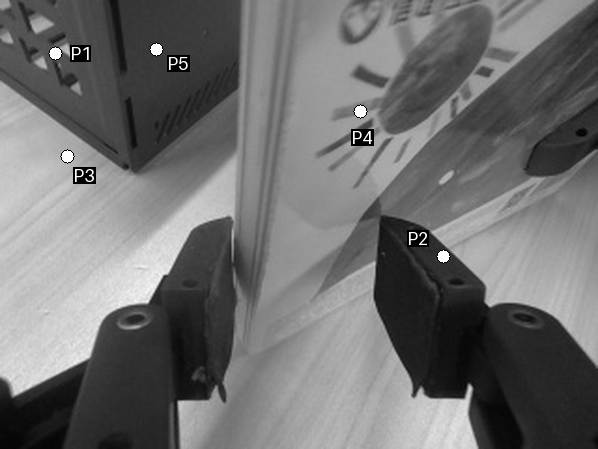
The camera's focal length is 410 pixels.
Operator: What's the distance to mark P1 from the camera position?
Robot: Approx. 13.5 cm
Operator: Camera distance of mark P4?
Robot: Approx. 7.0 cm
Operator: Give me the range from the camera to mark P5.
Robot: Approx. 13.0 cm
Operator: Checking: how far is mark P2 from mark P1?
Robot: Approx. 14.2 cm
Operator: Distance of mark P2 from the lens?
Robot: Approx. 8.0 cm
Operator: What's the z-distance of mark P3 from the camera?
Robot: Approx. 16.2 cm
